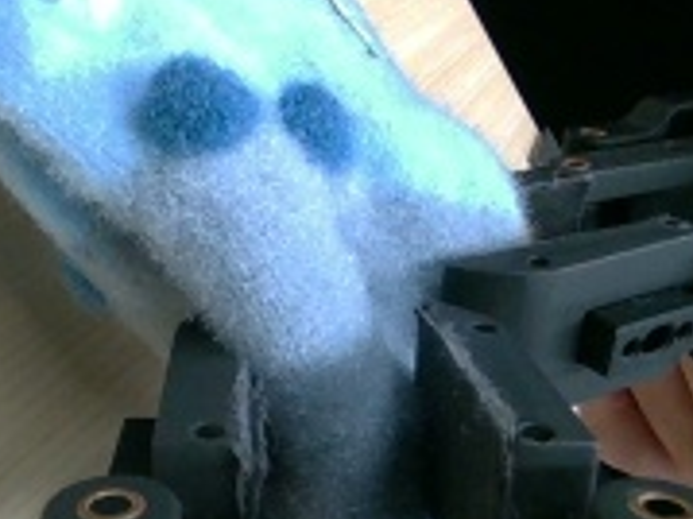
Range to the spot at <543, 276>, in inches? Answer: approximately 4.1 in
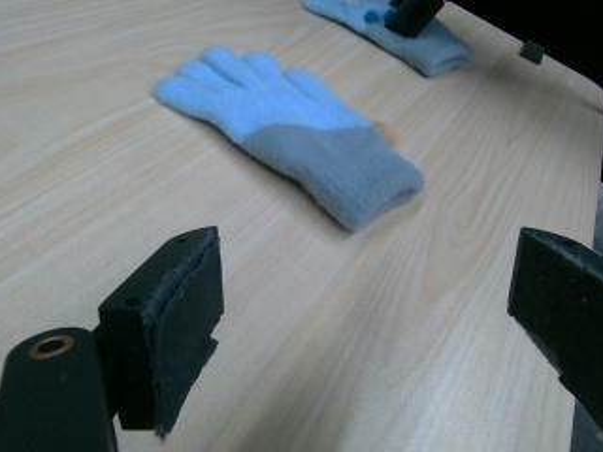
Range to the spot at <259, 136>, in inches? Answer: approximately 7.3 in
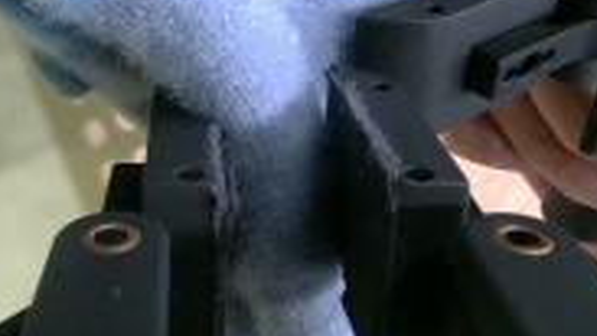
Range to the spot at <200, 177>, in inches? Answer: approximately 2.8 in
